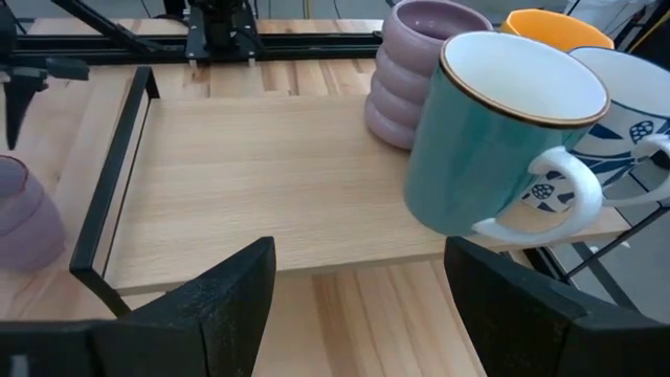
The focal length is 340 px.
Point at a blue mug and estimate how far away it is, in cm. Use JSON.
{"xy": [517, 101], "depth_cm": 17.7}
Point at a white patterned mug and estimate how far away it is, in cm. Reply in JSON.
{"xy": [629, 134], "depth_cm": 21.1}
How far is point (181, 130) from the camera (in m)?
0.307
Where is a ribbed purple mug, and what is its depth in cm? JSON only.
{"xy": [31, 224], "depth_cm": 32.2}
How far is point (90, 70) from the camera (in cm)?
60.0
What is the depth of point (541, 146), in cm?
17.8
